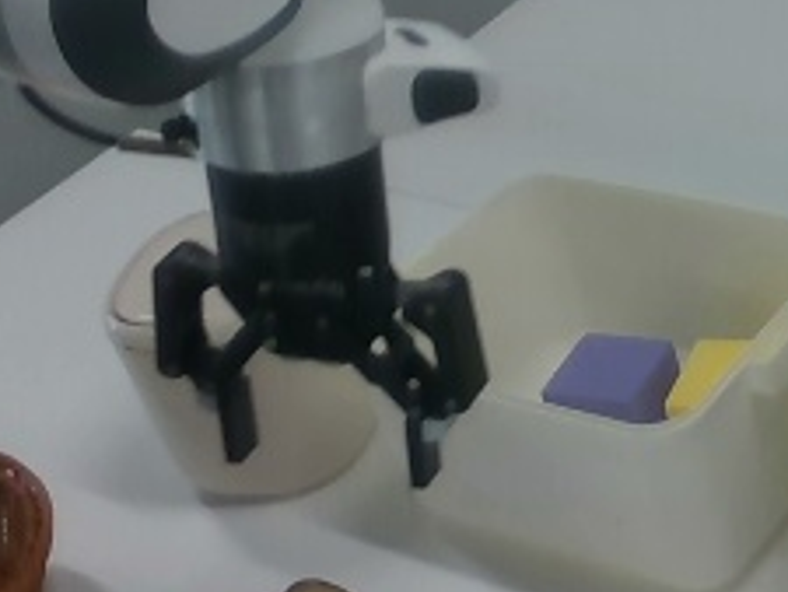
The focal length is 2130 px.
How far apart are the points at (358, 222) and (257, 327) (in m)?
0.08
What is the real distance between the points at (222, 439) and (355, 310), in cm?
10.8
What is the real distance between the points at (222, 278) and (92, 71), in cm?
19.6
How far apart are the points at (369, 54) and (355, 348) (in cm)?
13.6
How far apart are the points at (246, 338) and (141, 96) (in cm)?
18.8
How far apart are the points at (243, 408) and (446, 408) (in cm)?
11.3
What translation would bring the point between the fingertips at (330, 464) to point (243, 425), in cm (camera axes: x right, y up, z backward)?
-4.1, 1.7, -0.5
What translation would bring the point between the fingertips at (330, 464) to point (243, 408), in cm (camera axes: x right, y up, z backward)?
-4.1, 2.6, -0.3
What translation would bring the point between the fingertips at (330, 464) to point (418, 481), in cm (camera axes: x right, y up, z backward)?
4.3, -0.5, 2.4
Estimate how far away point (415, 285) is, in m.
0.92
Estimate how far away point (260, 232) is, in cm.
88.4
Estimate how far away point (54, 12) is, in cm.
74.2
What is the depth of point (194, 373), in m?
0.97
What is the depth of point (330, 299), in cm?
92.3
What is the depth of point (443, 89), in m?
0.89
